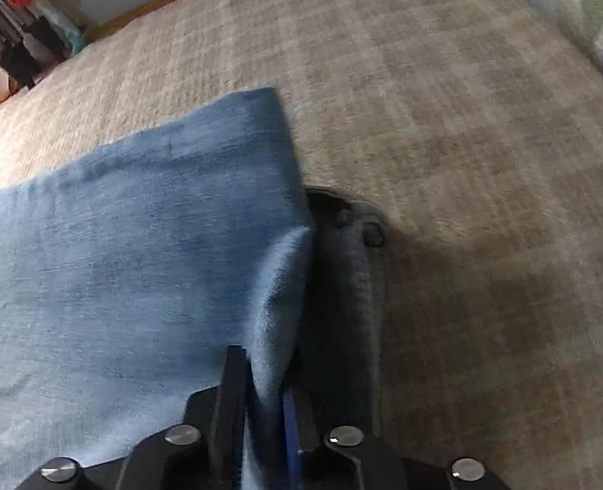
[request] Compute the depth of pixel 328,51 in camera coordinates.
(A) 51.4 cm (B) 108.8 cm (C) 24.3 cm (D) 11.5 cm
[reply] (C)
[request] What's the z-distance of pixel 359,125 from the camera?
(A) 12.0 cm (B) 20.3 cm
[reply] (B)
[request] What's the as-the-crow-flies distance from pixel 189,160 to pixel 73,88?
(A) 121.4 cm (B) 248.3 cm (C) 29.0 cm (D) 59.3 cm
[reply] (C)
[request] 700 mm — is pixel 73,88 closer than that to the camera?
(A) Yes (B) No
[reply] (A)
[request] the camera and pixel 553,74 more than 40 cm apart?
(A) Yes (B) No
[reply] (B)
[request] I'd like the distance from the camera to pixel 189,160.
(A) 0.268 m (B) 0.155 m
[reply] (B)
